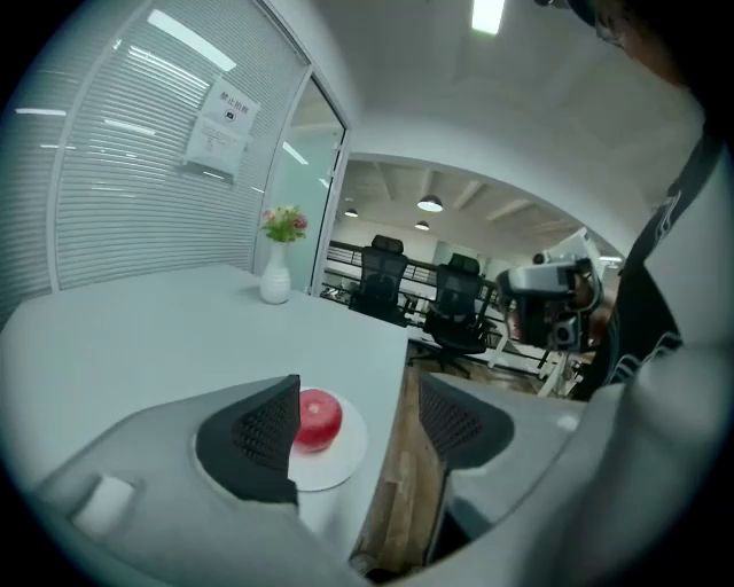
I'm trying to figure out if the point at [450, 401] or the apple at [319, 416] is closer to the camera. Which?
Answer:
the point at [450, 401]
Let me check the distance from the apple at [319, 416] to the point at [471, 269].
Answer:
roughly 190.0 cm
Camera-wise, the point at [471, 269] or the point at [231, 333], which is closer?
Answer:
the point at [231, 333]
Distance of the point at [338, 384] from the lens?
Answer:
roughly 29.0 cm
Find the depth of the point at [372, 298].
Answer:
roughly 188.1 cm
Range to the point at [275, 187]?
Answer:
roughly 109.7 cm
